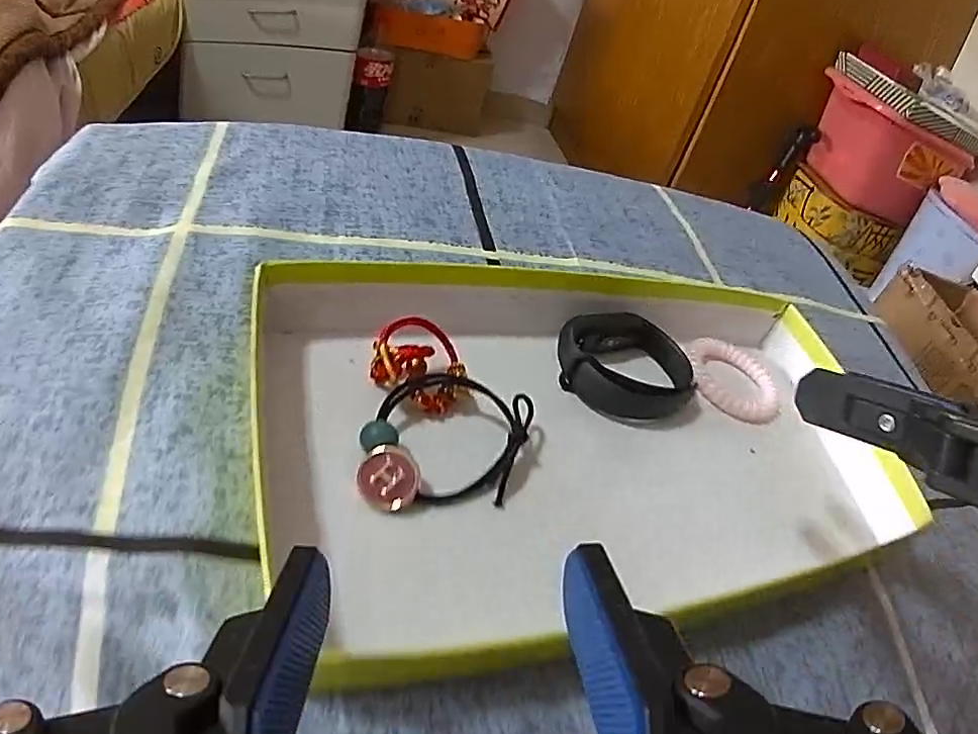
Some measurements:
(1) Which is horizontally closer to the image's right edge, the black wristband near x=606, y=391 or the pink charm near x=388, y=478?
Solution: The black wristband.
(2) Sweeping the pink charm near x=388, y=478 closer to the black wristband near x=606, y=391: fingers go on which side of the pink charm near x=388, y=478, right or left, in the camera view?
Solution: Left.
(3) Claim one: the pink charm near x=388, y=478 is bigger than the black wristband near x=606, y=391. Claim two: the black wristband near x=606, y=391 is bigger than the pink charm near x=388, y=478. Which claim is true, claim two or claim one?
Solution: Claim two.
(4) Along a one-metre shelf, which could you line up more of, end to end: the pink charm near x=388, y=478 or the black wristband near x=606, y=391?
Solution: The pink charm.
